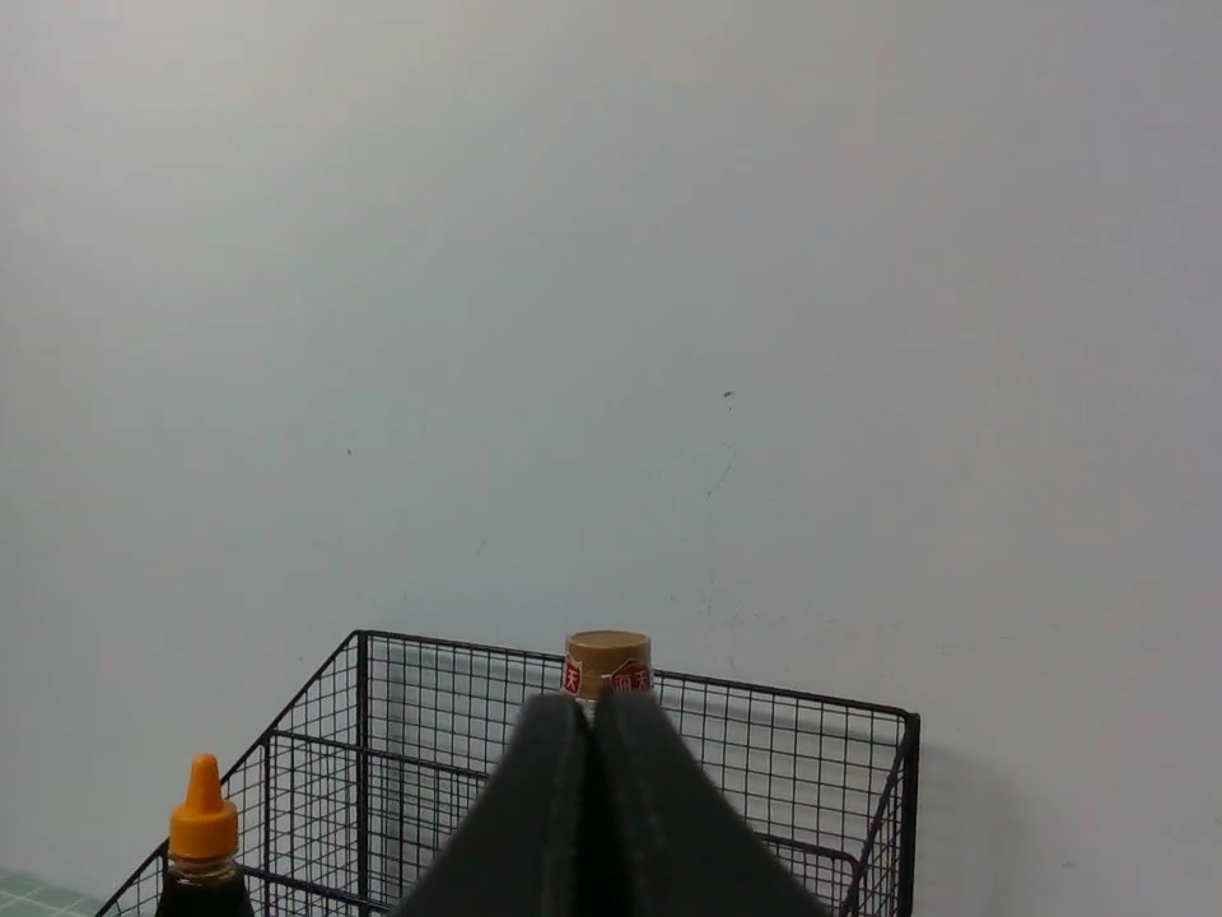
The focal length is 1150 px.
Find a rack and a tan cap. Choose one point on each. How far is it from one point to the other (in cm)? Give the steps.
Rack: at (797, 750), depth ≈ 63.6 cm
Tan cap: at (606, 659), depth ≈ 43.3 cm
Offset across the image ≈ 14.0 cm
Depth offset = 63.6 - 43.3 = 20.3 cm
Total distance = sqrt(offset across the image^2 + depth offset^2) = sqrt(14.0^2 + 20.3^2) = 24.7 cm
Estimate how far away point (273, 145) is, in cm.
74.5
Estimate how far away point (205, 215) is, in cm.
77.9
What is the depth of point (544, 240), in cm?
66.6
